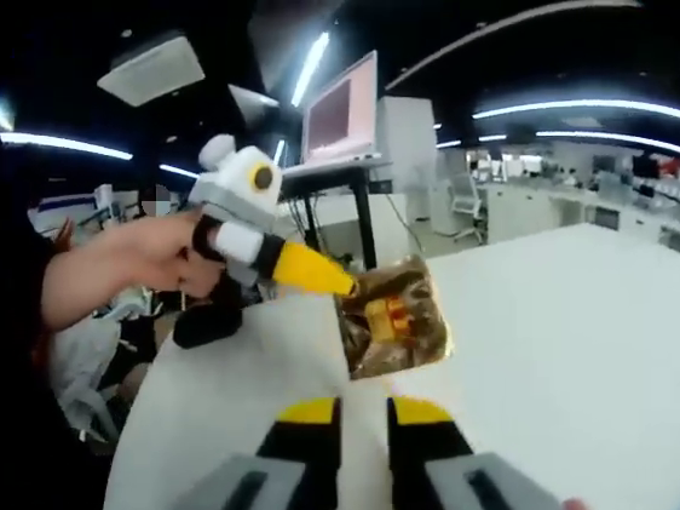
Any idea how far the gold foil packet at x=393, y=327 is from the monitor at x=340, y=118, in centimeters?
Around 54 cm, point to point.
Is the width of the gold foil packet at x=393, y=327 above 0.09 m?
No
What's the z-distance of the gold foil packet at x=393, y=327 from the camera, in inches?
It's 6 in away.
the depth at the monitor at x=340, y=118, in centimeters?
About 49 cm.
